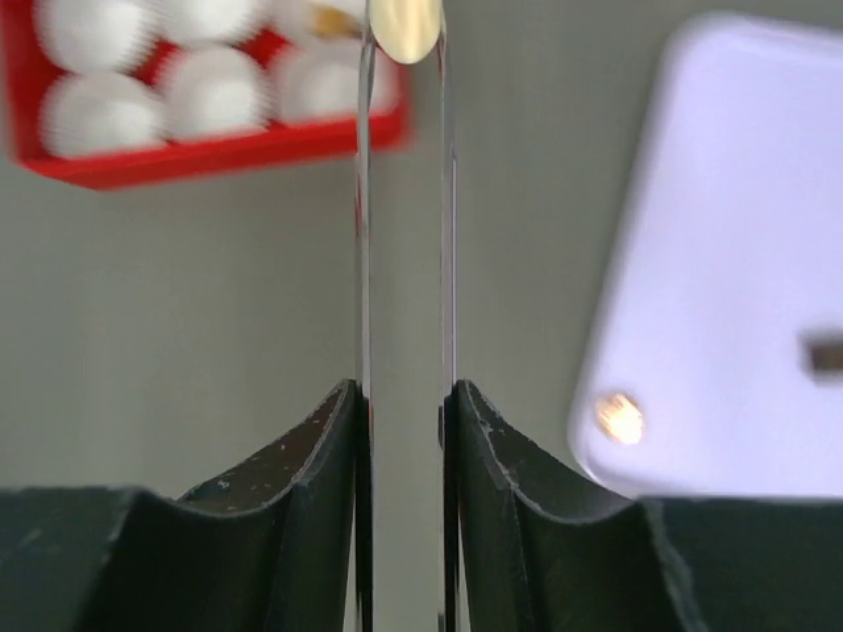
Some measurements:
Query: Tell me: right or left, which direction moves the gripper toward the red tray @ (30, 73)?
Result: Left
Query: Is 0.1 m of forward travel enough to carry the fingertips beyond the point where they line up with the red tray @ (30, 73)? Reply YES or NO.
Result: NO
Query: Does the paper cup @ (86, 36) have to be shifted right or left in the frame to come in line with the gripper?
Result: Right
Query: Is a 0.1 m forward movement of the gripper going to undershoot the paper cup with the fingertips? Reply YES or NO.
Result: YES
